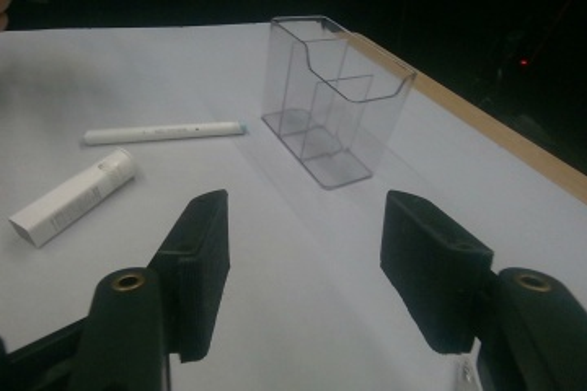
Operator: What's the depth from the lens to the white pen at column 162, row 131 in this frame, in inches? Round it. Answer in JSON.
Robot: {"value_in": 13}
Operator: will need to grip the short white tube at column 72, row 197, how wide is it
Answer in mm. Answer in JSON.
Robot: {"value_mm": 24}
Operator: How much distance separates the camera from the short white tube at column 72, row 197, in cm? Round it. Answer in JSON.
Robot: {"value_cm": 24}
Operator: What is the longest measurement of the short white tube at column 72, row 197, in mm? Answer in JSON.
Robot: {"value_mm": 87}
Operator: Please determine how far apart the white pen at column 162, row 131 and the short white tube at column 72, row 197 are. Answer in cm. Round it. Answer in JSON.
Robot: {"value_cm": 11}
